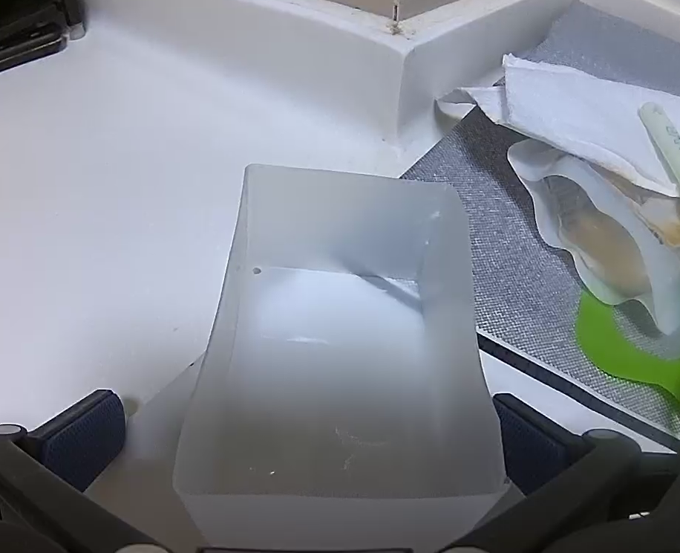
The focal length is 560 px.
direct distance the surface at 561,140–the surface at 280,221: 10.8 cm
the surface at 554,117 distance from viewpoint: 20.1 cm
camera depth of the surface at 561,140: 19.2 cm
farthest of the surface at 541,117 and the surface at 644,27: the surface at 644,27
the surface at 644,27 to the surface at 637,278 straight line: 24.7 cm
Distance (the surface at 554,117, the surface at 449,115): 6.6 cm
the surface at 449,115 depth: 25.7 cm
